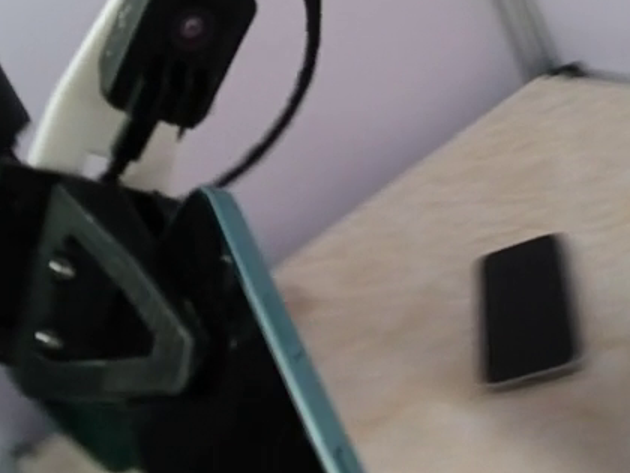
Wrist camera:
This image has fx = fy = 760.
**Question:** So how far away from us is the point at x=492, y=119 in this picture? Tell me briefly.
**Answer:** It's roughly 82.5 cm from the lens.

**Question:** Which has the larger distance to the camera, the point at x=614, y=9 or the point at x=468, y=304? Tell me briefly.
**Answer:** That would be the point at x=614, y=9.

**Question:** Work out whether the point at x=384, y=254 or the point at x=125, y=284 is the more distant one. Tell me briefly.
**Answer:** The point at x=384, y=254 is more distant.

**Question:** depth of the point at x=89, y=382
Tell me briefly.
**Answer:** I'd say 20.1 cm.

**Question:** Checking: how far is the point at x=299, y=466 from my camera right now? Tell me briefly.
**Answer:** Maybe 14.2 cm.

